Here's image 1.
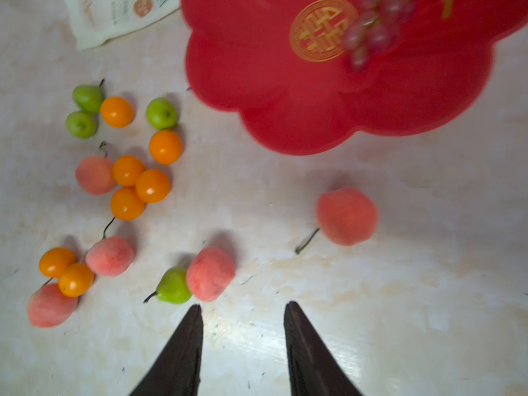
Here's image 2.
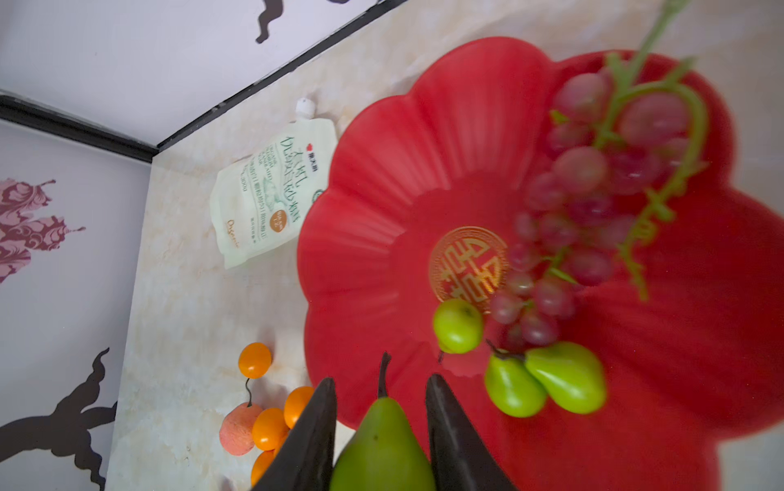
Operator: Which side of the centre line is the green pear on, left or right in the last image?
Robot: right
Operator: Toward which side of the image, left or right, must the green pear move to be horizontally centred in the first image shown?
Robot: right
